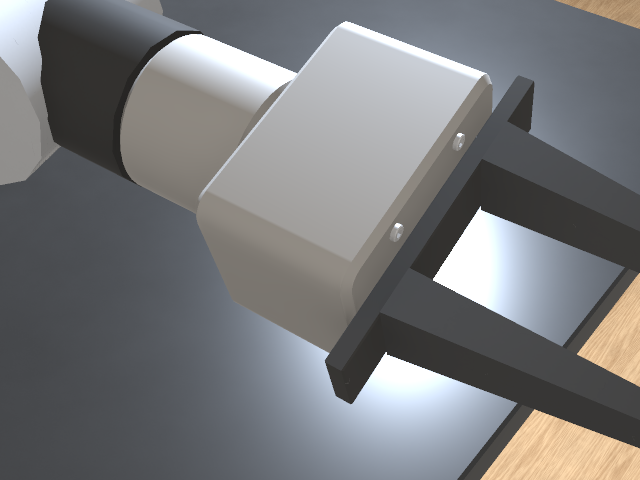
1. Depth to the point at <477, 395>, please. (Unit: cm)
Along the camera's viewing axis, the point at <477, 395> is 48.7 cm out.
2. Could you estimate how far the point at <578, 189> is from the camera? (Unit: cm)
From the lens, the point at <578, 189> is about 26.3 cm away.
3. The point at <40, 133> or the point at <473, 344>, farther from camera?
Between the point at <40, 133> and the point at <473, 344>, the greater distance from the camera belongs to the point at <40, 133>.
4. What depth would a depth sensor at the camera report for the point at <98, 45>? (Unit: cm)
The depth of the point at <98, 45> is 29.7 cm.
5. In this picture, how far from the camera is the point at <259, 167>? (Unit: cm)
The point at <259, 167> is at a depth of 25.9 cm.
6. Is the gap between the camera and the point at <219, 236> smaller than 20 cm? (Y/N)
N
